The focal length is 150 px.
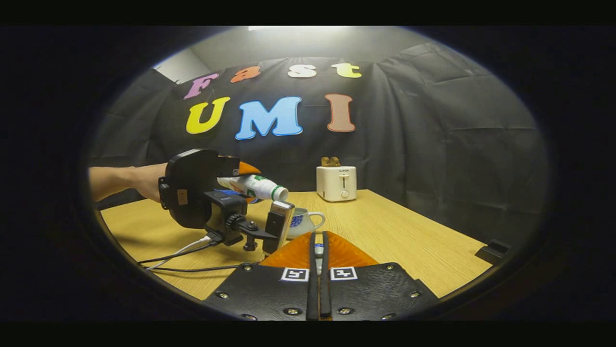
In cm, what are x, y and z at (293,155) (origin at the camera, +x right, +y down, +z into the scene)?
(-7.3, -16.6, 72.2)

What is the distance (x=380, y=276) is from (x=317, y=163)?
70.5cm

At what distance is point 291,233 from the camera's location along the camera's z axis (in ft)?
0.941

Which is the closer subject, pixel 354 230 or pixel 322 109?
pixel 354 230

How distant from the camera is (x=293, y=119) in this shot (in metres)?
0.685

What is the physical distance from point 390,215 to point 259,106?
843 mm

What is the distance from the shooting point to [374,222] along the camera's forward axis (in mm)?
342

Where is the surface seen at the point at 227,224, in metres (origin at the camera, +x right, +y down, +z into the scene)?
(-0.103, 0.058, 0.158)

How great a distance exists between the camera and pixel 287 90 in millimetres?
647

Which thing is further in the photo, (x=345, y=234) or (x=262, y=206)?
(x=262, y=206)

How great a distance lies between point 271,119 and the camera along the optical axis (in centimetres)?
67.9

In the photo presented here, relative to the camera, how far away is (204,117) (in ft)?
2.092

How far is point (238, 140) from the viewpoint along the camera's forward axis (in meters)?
0.690

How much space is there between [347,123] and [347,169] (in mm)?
358

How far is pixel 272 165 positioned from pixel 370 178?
533 millimetres

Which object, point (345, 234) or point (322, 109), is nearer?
point (345, 234)

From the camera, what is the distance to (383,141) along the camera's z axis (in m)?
0.682

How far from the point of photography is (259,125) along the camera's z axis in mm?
681

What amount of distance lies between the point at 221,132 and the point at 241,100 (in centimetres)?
25.0

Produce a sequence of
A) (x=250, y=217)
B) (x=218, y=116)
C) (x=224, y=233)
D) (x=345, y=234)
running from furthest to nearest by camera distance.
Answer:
(x=218, y=116), (x=250, y=217), (x=345, y=234), (x=224, y=233)

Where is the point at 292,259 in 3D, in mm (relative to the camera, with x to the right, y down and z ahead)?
(-11, 58, 87)

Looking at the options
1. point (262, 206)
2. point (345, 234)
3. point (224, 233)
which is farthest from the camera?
point (262, 206)

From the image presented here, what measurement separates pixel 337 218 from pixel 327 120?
0.578 meters
